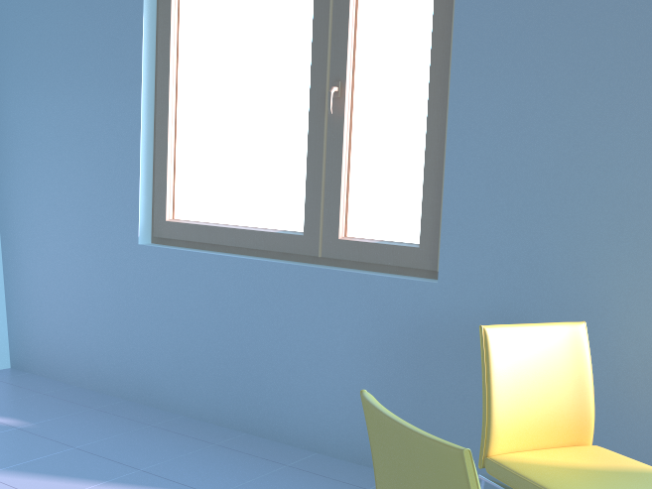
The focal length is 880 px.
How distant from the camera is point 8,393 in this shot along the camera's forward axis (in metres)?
3.98

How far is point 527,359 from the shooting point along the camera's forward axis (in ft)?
7.68

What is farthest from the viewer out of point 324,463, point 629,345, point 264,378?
point 264,378

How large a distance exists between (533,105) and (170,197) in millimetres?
1703

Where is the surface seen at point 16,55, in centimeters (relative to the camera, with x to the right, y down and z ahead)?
(-150, -92, 428)

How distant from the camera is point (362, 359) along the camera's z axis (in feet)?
10.5

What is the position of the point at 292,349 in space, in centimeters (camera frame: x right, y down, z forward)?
(-13, 41, 340)

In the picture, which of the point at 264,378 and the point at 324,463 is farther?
the point at 264,378

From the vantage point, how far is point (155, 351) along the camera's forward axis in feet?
12.6

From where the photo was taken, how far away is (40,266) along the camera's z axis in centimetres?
426

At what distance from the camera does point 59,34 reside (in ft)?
13.4

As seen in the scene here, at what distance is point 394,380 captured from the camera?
3135 mm

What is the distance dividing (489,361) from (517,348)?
10 cm

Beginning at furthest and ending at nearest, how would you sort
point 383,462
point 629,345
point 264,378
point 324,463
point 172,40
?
point 172,40
point 264,378
point 324,463
point 629,345
point 383,462

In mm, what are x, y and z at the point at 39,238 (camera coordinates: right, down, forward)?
(-1387, -28, 4252)

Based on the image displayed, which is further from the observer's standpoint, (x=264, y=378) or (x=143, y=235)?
(x=143, y=235)

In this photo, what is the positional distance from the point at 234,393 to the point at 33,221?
1450 mm

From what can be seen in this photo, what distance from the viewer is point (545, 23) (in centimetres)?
276

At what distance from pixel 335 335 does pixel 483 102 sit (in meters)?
1.01

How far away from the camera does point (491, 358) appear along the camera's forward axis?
2.28 meters

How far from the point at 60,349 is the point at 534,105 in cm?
258

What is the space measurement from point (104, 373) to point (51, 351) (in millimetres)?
388

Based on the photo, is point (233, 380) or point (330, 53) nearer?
point (330, 53)
